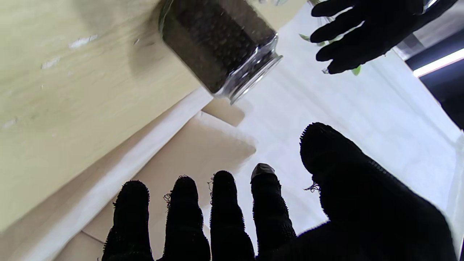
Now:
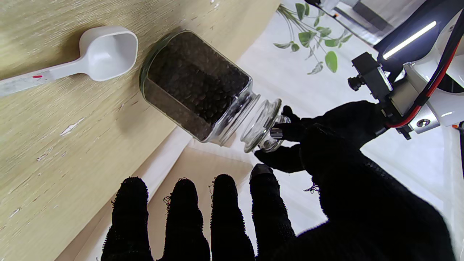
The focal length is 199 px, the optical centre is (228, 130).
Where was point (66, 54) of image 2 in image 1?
out of view
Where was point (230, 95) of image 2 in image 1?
[252, 44]
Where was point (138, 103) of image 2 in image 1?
[154, 46]
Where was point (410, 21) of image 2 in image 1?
[442, 43]
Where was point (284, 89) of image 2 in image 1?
[301, 81]
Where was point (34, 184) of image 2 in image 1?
[35, 97]
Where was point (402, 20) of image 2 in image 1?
[435, 40]
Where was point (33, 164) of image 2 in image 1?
[36, 70]
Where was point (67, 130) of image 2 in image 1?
[76, 43]
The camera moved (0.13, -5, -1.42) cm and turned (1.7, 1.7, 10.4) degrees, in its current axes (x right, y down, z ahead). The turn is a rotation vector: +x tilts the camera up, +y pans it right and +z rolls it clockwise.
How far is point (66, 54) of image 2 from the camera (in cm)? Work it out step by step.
Match in image 1: out of view, so can't triangulate
Depth ≈ 14.7 cm
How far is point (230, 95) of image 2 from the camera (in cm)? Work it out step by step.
Match in image 1: (252, 44)
Lens distortion: small
With the camera's turn undone = (252, 44) rotated by (-1.7, -1.7, -10.4) degrees = (231, 49)
Shift in y = 49 − 95 = -46 px
Pixels from centre = 49 − 130 = -81 px
Depth = (focal length × move down − pixels from centre × move ahead) ÷ shift = (199 × (-5) − (-81) × (-1.42)) ÷ (-46) = (-995 − 115.02) ÷ (-46) = -1110.02 ÷ (-46) = 24.1 cm
